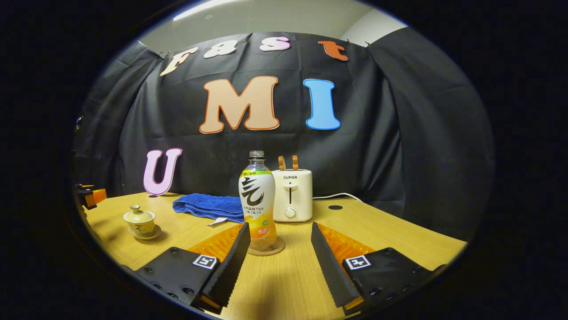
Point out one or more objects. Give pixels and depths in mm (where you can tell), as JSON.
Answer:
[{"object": "folded blue towel", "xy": [208, 206], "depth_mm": 440}, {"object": "uncapped water bottle", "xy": [258, 203]}, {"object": "round coaster", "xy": [275, 250], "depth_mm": 242}, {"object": "white toaster", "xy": [291, 195], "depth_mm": 390}, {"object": "lidded pale-yellow teacup", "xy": [139, 221]}]

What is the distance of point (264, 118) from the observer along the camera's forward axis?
63.2 cm

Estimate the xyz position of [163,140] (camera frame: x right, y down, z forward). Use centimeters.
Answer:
(-75.8, -16.4, 65.2)

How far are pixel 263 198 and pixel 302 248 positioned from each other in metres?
0.162

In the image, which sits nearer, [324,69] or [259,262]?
[259,262]

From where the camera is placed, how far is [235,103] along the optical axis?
60.0cm

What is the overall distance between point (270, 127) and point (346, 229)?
557mm

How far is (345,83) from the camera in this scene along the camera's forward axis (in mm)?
644

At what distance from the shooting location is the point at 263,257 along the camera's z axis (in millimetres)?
222

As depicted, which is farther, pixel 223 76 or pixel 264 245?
pixel 223 76

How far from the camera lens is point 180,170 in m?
0.668

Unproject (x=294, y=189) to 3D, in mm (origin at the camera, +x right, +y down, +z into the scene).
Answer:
(29, 81, 387)

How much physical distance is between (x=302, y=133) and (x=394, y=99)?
2.251 feet

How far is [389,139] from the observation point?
640mm

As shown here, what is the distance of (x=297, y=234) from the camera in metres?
0.322

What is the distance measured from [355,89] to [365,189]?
0.640 meters

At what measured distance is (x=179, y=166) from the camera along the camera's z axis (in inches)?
26.18

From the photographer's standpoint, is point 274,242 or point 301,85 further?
point 301,85
